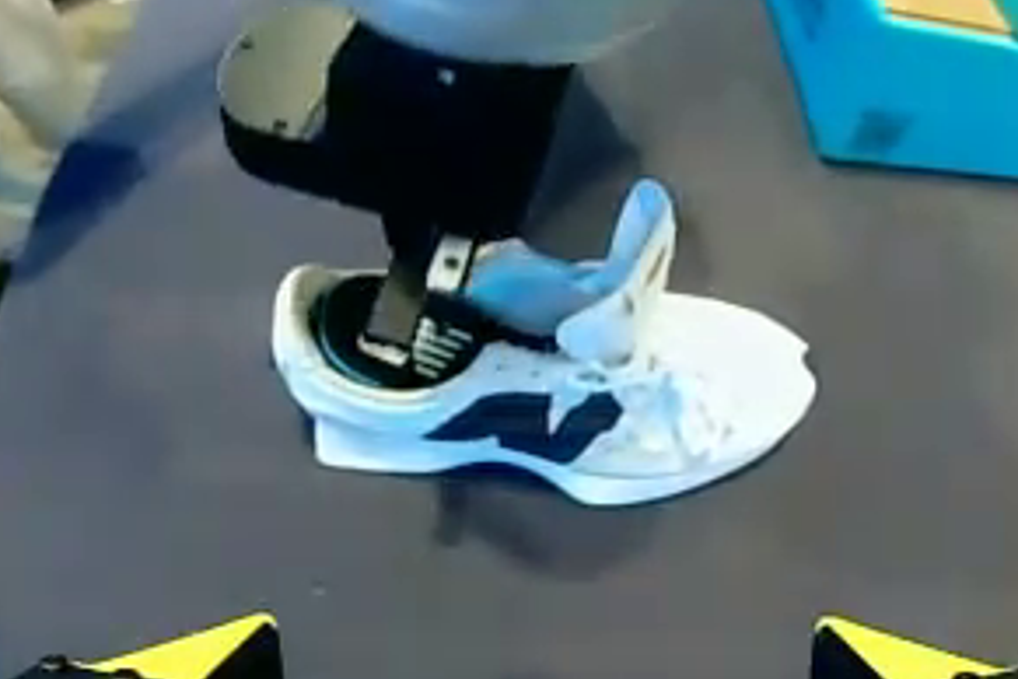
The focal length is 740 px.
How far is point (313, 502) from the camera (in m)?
0.40
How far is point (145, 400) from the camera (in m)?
0.43
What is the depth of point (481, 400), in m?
0.35
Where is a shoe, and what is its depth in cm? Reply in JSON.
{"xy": [659, 393], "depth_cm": 36.5}
